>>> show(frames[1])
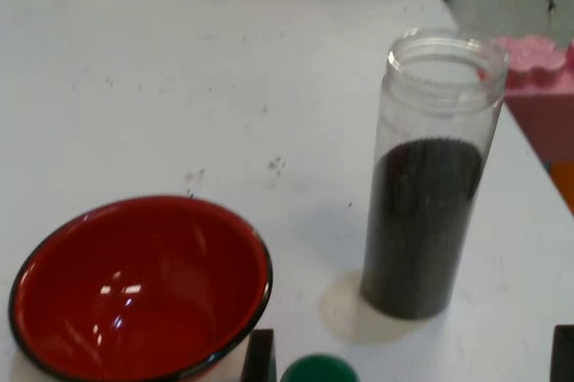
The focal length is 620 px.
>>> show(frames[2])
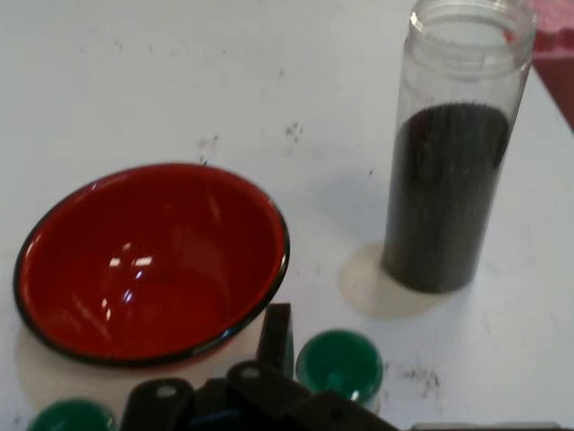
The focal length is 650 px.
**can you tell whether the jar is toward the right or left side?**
Right.

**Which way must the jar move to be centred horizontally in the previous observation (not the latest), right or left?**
Left.

